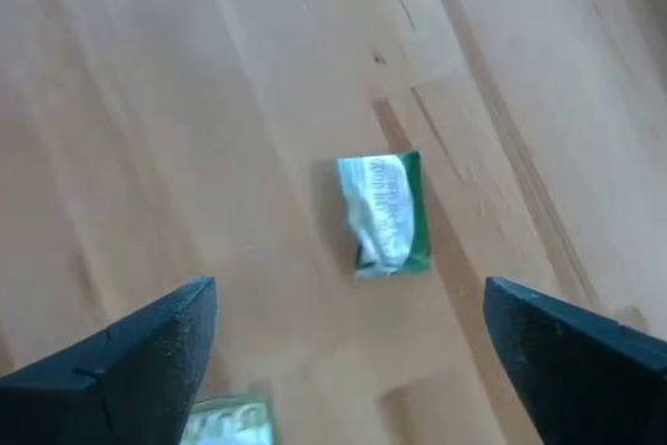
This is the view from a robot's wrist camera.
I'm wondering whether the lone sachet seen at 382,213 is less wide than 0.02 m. No.
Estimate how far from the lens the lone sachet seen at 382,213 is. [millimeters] 164 mm.
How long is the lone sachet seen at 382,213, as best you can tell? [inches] 1.9 in.
